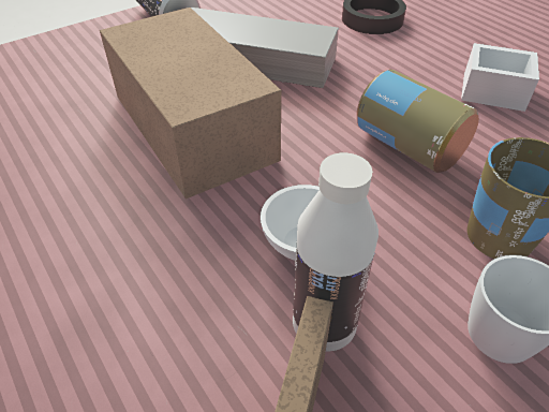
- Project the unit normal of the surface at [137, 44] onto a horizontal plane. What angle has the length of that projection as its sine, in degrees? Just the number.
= 0
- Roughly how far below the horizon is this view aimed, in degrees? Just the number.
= 46
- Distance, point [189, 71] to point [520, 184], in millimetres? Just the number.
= 340
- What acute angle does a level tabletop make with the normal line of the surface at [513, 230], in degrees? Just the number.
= 5
